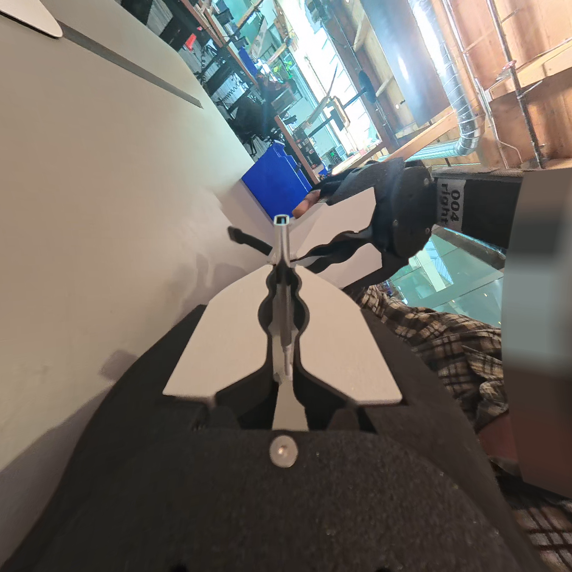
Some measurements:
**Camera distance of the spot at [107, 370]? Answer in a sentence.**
It's 5.1 inches away.

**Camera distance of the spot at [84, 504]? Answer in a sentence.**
It's 1.6 inches away.

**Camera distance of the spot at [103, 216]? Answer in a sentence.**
It's 7.0 inches away.

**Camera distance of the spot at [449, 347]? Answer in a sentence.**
It's 15.4 inches away.

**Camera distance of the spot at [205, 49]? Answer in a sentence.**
It's 176.8 inches away.

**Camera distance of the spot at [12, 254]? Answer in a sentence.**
It's 4.8 inches away.

